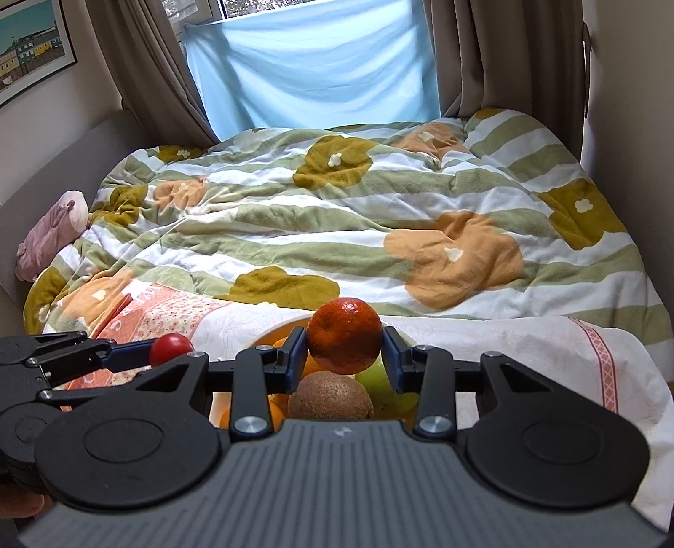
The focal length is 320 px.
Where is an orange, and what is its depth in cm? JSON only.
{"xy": [345, 335], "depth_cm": 12.9}
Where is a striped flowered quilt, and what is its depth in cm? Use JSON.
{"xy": [447, 217], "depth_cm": 67.8}
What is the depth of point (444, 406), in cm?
6.3
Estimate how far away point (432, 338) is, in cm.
29.9
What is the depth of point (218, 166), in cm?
115.3
